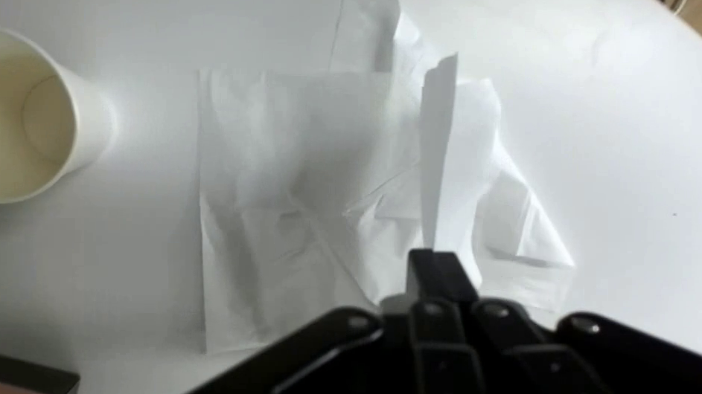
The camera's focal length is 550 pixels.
| camera depth of the surface at (465, 15) | 0.397 m |
| distant one of the surface at (246, 373), the surface at (566, 88) | The surface at (566, 88) |
| camera range to the surface at (226, 157) | 0.388 m |
| the surface at (71, 154) z-depth | 0.276 m |
| the surface at (71, 154) ↔ the surface at (226, 157) distance | 0.124 m |
| direct distance the surface at (465, 15)–the surface at (612, 41) | 0.111 m |
| depth reading for the surface at (612, 41) | 0.410 m |
